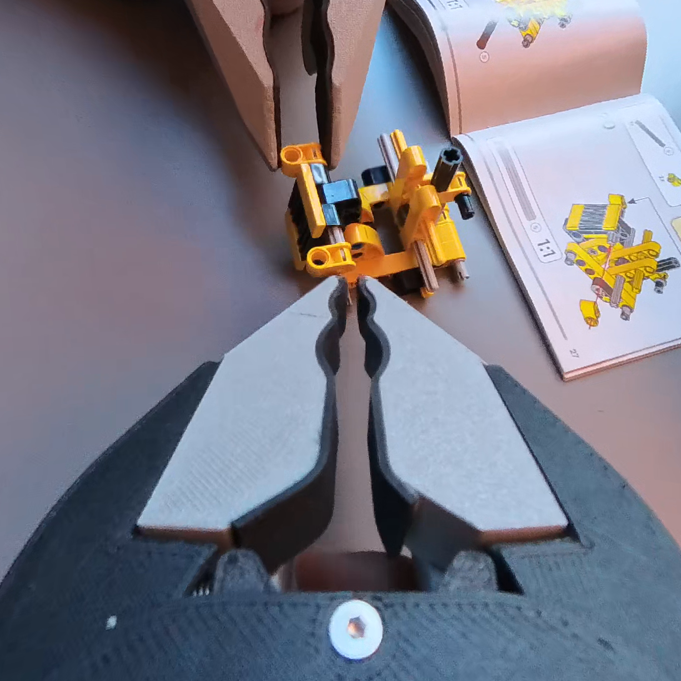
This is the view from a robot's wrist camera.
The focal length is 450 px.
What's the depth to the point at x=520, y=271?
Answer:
That's 18.0 centimetres.
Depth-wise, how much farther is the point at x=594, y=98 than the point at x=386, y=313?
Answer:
Approximately 9.6 centimetres.
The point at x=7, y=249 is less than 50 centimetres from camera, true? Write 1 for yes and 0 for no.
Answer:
1
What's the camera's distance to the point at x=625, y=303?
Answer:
17.6 centimetres.
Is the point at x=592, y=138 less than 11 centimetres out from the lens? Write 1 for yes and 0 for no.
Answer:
0
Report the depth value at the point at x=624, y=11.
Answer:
I'd say 19.7 centimetres.
